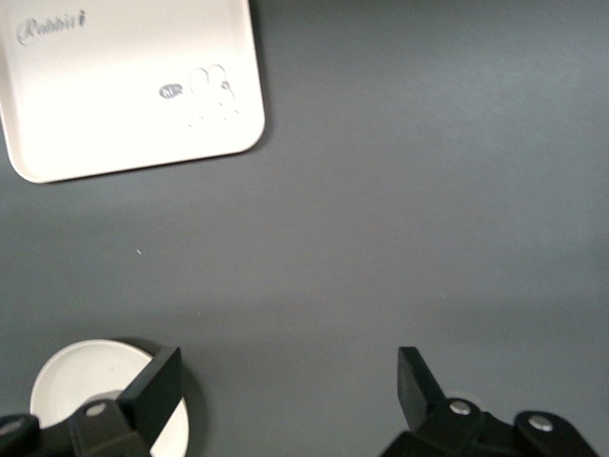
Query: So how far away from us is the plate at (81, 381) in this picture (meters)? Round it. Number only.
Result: 0.46
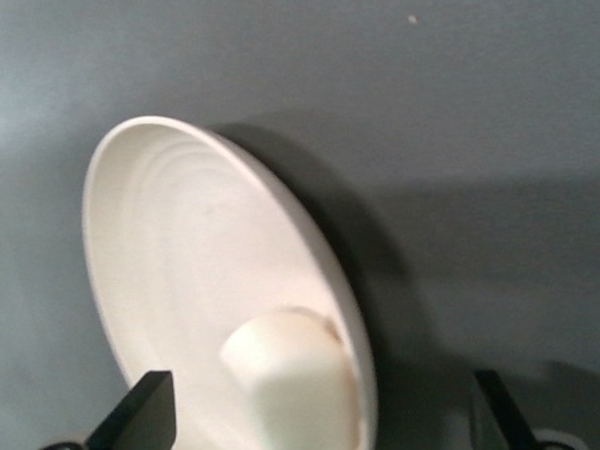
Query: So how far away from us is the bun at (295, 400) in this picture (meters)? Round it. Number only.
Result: 0.19
